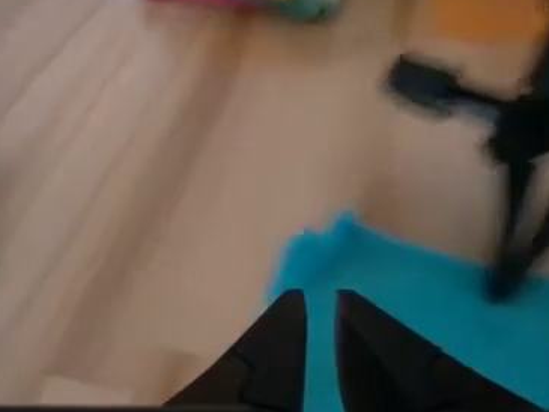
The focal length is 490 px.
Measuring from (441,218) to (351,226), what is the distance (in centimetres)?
5.5

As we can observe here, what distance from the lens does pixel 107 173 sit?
0.308 meters

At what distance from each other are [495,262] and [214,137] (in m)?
0.190

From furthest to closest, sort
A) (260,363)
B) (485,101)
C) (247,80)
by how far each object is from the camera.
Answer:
(247,80) → (485,101) → (260,363)

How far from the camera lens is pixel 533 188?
232 millimetres

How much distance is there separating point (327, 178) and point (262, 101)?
8.5 cm

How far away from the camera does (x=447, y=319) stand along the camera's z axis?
0.242 metres

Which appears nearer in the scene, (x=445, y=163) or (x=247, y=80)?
(x=445, y=163)

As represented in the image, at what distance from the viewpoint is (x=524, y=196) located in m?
0.231

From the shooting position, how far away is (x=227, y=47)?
1.297 ft

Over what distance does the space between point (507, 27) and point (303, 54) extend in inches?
6.89

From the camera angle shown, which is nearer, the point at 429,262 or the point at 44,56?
the point at 429,262

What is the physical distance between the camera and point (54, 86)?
14.34 inches

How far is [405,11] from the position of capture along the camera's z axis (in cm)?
42.7

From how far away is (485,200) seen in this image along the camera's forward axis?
294 millimetres

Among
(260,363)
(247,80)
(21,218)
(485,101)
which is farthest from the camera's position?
(247,80)

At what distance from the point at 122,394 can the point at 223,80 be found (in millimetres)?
235

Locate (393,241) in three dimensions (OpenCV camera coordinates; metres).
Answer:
(0.067, 0.020, 0.273)

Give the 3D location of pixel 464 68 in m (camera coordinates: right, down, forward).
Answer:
(0.145, -0.105, 0.375)

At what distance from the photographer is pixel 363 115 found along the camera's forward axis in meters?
0.343

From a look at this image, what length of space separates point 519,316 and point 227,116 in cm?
22.1

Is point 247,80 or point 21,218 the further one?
point 247,80

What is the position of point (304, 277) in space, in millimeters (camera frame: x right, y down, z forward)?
(16, 38, 258)
